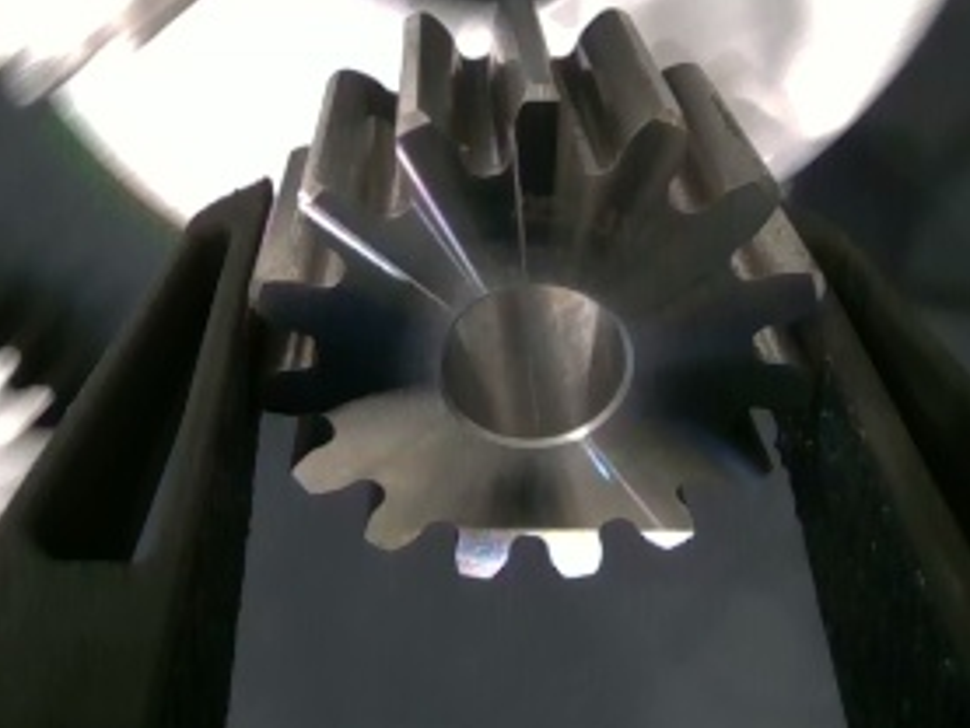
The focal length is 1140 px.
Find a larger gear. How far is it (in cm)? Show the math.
Location: (537, 278)
Edge pixels: (278, 209), (792, 373)
Size in the image = √((792 - 278)² + (373 - 209)²) = 540 px
Physical size ≈ 4.7 cm
Distance from the camera = focal length × physical size / size in the image = 1140 × 4.7 / 540 = 9.9 cm
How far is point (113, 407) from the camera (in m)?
0.09
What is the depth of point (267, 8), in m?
0.17
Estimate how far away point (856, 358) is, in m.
0.10
